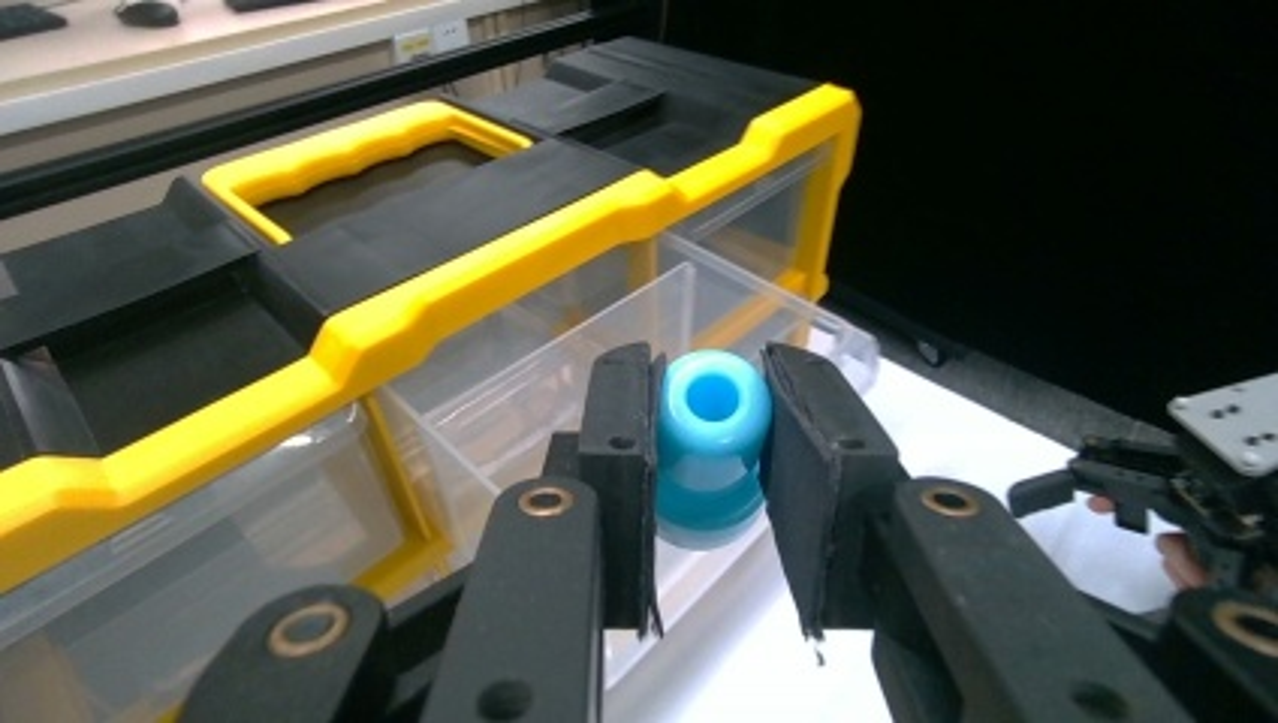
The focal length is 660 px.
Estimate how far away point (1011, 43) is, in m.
0.821
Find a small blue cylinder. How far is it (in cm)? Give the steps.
Position in the image: (712, 444)
Endpoints: (709, 550), (717, 351)
Size in the image = sqrt((717 - 709)**2 + (550 - 351)**2) = 199 px
Real size ~ 3.1 cm
Distance = focal length * real size / size in the image = 660 * 3.1 / 199 = 10.3 cm
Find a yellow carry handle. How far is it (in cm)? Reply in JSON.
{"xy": [363, 149], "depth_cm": 28.2}
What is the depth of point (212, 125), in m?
0.804
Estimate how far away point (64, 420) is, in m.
0.161
